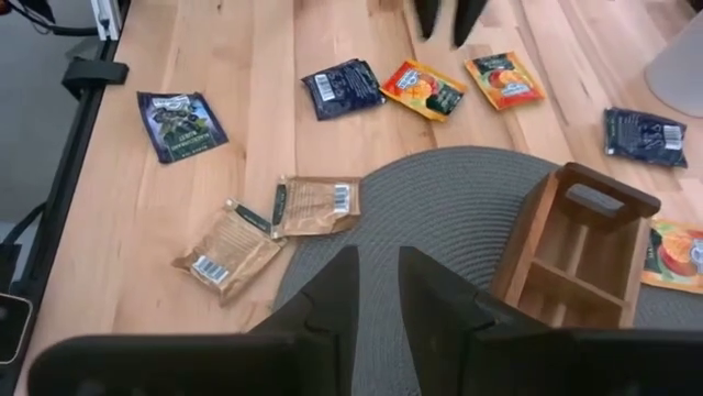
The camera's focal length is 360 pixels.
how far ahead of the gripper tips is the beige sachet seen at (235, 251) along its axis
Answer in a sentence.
In the pointing direction, the distance still to close between the jaws and the beige sachet seen at (235, 251) is 15.6 centimeters.
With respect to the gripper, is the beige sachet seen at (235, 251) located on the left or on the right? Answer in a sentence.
To grasp the beige sachet seen at (235, 251), the jaws have to slide left.
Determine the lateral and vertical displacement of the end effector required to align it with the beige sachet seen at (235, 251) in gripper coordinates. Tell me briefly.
Move the gripper 10.1 centimeters left and 8.2 centimeters down.
